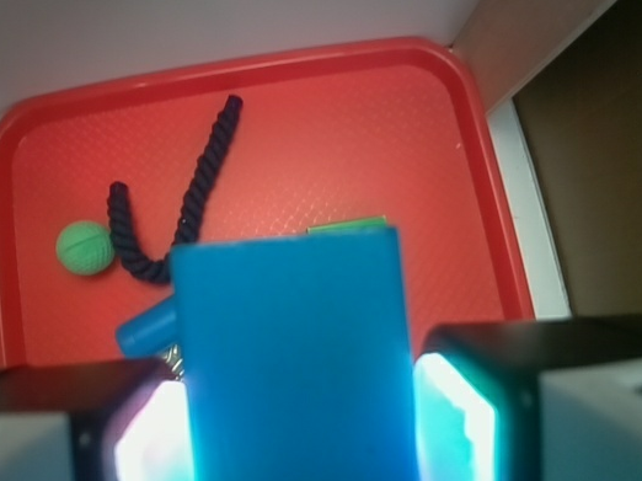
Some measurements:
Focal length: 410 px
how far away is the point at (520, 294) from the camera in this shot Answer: about 326 mm
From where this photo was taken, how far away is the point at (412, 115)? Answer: about 356 mm
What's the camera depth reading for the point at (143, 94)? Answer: about 339 mm
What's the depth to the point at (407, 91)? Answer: about 360 mm
